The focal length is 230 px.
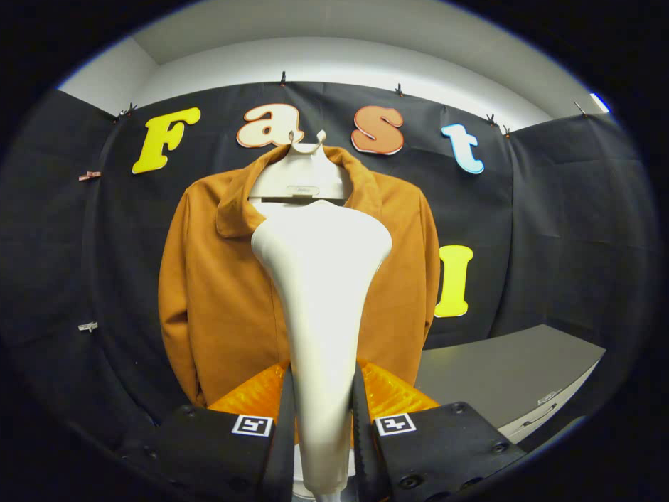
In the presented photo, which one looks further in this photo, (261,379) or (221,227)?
(221,227)

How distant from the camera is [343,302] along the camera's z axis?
0.378 ft

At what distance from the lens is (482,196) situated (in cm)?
83.4

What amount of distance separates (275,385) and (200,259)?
23.8 cm

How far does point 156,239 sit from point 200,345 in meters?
0.577

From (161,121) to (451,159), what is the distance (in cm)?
120.9

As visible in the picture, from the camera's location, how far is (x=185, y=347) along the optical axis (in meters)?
0.258

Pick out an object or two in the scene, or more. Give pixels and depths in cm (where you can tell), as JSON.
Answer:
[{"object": "garment steamer", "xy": [320, 294], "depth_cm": 11.4}, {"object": "pale hanger", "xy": [300, 176]}, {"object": "jacket", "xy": [220, 294], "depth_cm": 27.3}]

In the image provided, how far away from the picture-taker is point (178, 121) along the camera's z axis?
24.28 inches

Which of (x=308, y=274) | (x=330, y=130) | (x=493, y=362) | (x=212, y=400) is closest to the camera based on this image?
(x=308, y=274)

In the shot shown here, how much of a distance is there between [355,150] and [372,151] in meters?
0.062

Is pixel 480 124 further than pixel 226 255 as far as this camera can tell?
Yes

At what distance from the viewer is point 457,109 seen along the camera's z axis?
0.814m

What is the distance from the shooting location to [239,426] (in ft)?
0.173

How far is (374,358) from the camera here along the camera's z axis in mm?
302

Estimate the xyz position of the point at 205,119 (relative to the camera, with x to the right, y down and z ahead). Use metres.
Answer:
(-0.474, -0.574, 0.636)

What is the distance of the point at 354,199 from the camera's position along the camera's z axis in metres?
0.296

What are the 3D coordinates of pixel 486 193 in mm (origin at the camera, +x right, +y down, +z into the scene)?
(668, -295, 837)
